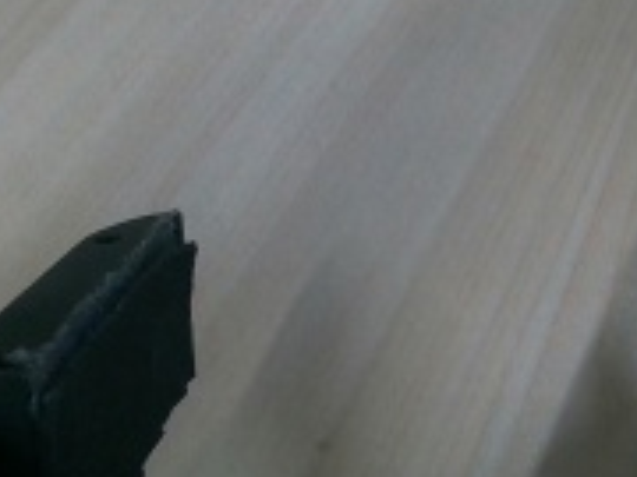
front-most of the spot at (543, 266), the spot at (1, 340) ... spot at (1, 340)
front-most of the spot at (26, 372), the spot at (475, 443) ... spot at (26, 372)
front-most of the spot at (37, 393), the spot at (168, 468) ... spot at (37, 393)
